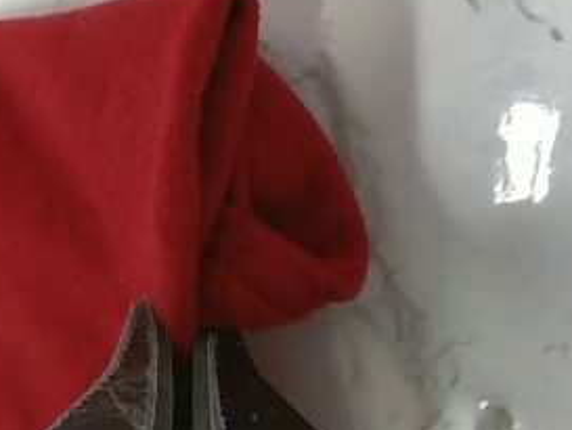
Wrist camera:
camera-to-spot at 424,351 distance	15cm
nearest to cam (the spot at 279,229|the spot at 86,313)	the spot at 279,229
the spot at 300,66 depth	15cm
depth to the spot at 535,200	13cm
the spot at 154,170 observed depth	14cm
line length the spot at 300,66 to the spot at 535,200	5cm
